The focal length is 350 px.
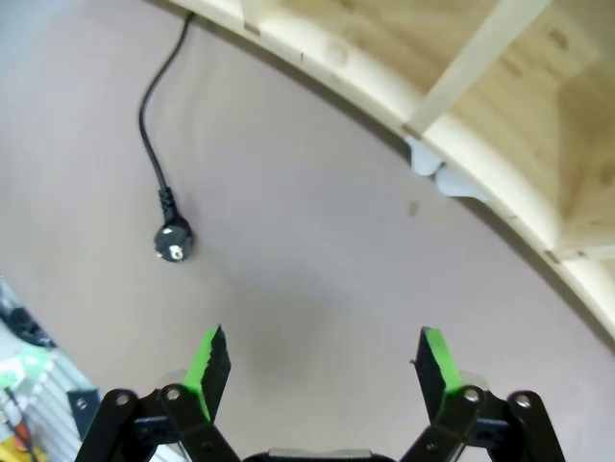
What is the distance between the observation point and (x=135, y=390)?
311 mm

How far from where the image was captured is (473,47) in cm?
16.5

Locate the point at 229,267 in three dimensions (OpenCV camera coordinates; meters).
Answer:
(-0.077, 0.028, 0.331)

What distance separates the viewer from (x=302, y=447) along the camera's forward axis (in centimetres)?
31.6

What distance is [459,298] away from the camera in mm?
341

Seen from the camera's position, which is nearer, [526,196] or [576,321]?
[526,196]

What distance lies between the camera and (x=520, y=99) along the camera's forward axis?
29.6 cm

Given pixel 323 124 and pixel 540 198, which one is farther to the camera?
pixel 323 124

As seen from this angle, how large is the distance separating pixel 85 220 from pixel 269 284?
0.216 m

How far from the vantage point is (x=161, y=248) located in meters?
0.297

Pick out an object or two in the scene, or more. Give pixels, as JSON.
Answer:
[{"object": "cable", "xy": [141, 119]}]

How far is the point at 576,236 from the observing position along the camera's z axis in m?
0.263

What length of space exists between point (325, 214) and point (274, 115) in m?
0.117

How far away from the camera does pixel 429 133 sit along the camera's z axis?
0.930 feet

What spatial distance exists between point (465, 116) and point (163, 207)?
0.296 m

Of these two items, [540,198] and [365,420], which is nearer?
[540,198]

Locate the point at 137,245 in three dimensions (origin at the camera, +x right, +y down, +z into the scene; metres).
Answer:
(-0.174, 0.007, 0.327)

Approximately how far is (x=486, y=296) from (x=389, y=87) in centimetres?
24.0
